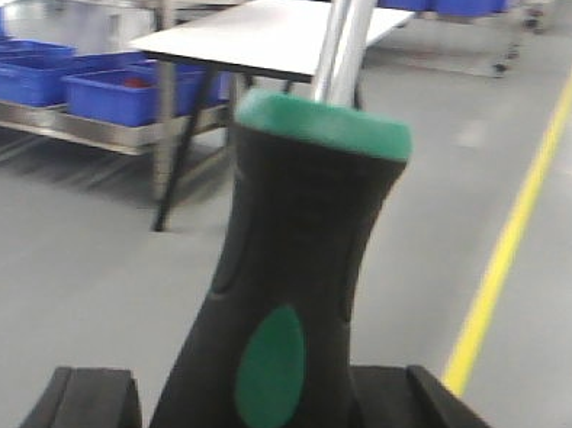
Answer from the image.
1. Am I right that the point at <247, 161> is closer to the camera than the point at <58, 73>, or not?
Yes.
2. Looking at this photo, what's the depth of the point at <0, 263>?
About 7.7 ft.
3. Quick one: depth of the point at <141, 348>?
About 6.5 ft.
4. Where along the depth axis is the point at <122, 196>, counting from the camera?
About 9.4 ft.
